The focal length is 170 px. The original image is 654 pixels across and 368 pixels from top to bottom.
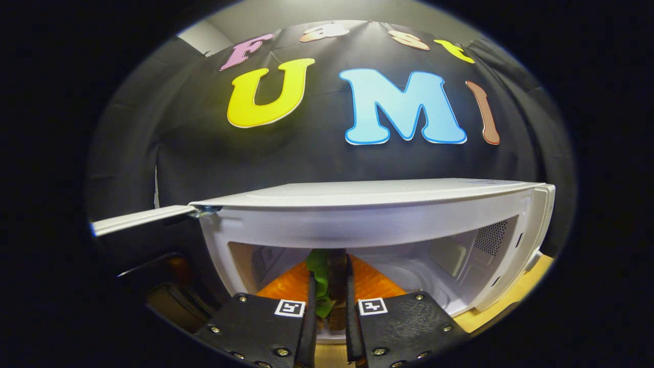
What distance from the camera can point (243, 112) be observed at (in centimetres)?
42.1

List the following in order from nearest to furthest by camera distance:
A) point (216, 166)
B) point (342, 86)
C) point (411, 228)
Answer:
1. point (411, 228)
2. point (342, 86)
3. point (216, 166)

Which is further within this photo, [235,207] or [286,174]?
[286,174]

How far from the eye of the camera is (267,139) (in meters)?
0.424

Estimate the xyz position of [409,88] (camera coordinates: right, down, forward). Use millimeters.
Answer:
(229, -348, 366)

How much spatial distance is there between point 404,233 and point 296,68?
2.012 feet

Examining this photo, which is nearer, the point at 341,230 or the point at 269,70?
the point at 341,230

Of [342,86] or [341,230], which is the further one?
[342,86]

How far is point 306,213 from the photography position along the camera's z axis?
0.082m

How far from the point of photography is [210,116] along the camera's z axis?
1.407 ft

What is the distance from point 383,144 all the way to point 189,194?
2.232ft

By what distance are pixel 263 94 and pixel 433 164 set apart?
554 mm

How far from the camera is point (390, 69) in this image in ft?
1.226

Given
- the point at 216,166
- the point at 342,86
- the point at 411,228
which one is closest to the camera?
the point at 411,228

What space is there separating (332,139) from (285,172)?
158 mm

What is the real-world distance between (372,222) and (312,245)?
0.034 meters

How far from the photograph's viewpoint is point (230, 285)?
3.89 inches

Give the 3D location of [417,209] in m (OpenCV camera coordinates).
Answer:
(0.045, 0.011, 0.079)

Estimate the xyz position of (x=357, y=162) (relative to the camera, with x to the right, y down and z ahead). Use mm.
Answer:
(65, -79, 407)

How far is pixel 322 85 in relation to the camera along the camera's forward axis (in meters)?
0.402

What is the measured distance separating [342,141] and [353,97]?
0.159 meters

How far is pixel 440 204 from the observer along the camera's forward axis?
0.078 metres

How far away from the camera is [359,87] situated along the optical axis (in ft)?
1.277
